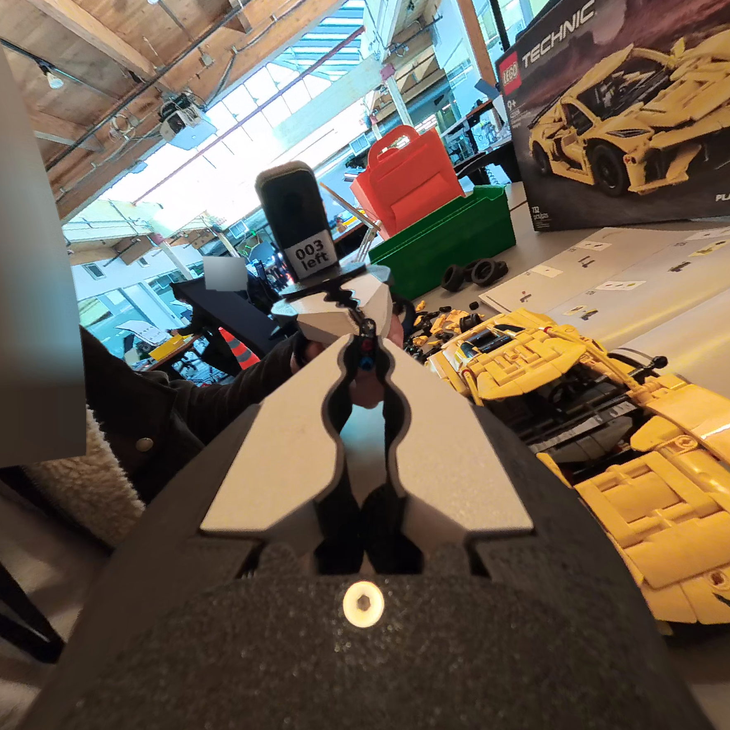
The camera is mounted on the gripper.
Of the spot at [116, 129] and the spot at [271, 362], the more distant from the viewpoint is the spot at [116, 129].
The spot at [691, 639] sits 0.128 metres from the camera.
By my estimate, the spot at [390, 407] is 0.106 metres from the camera.
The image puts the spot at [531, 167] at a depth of 0.539 metres.
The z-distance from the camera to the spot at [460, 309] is 0.511 metres.
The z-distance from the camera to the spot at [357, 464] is 0.337 metres.
